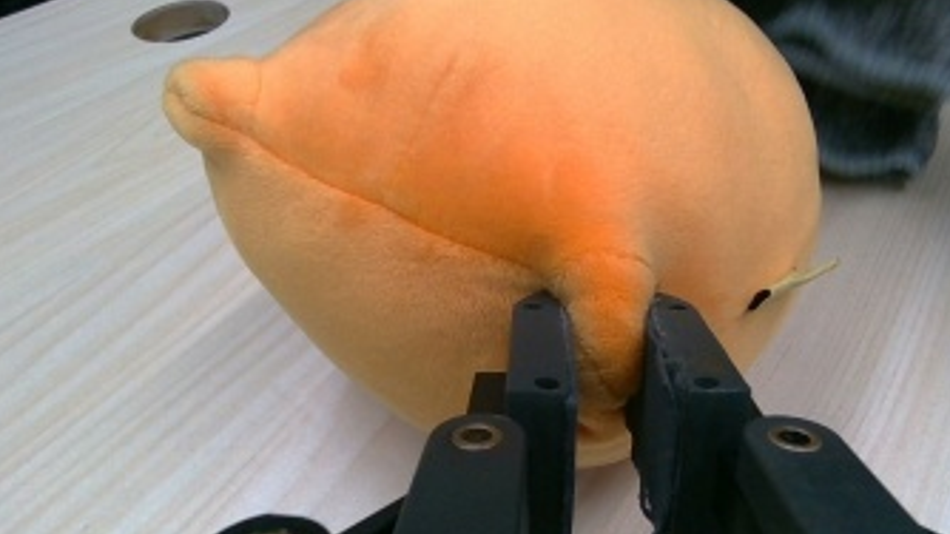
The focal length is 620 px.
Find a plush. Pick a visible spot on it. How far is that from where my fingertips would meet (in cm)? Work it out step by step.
Where the fingertips would meet: at (599, 353), depth ≈ 11.4 cm
Plush: at (519, 134), depth ≈ 9.2 cm
Ahead = object depth - fingertip depth = 9.2 - 11.4 = -2.2 cm
Right of the fingertips ≈ -1.4 cm
Down from the fingertips ≈ -3.4 cm
Total distance = √(ahead² + right² + down²) = √((-2.2)² + (-1.4)² + (-3.4)²) = 4.3 cm
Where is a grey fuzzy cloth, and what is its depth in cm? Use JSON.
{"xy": [886, 41], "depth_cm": 19.2}
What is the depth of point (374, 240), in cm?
10.0
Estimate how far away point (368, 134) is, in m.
0.098
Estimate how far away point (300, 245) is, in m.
0.103
